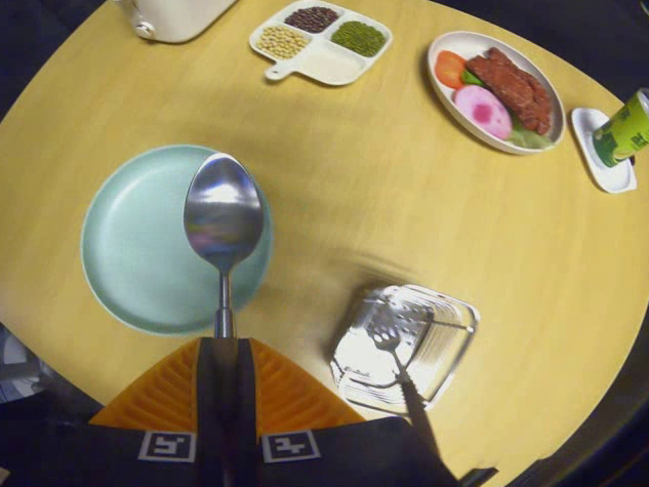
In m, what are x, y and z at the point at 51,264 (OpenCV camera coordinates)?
(-0.303, 0.036, 0.290)

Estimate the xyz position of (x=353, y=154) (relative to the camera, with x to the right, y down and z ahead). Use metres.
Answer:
(0.032, -0.102, 0.333)

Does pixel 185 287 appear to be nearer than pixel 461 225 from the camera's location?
Yes

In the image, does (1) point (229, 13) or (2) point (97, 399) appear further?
(1) point (229, 13)

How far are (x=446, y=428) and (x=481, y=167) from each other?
1.008 feet

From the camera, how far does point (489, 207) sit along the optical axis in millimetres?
326

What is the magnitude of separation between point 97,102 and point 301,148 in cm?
29.6

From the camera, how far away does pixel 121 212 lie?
0.966 ft

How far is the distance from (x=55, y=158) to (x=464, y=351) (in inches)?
21.28

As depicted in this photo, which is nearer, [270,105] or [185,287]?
[185,287]

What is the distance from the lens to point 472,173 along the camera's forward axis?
33.4cm

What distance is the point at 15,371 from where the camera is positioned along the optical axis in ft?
2.63

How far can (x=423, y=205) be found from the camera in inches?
12.74

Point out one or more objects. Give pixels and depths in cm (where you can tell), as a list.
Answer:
- pale green plate (134, 250): 29.2 cm
- green bottle (632, 125)
- metal spoon (222, 219): 14.7 cm
- wire cutlery holder (406, 342)
- round table (386, 189): 32.6 cm

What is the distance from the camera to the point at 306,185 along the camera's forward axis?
1.061 ft

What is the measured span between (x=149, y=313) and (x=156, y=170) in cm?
16.7

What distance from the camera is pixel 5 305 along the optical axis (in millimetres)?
273

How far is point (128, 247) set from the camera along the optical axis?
11.47 inches
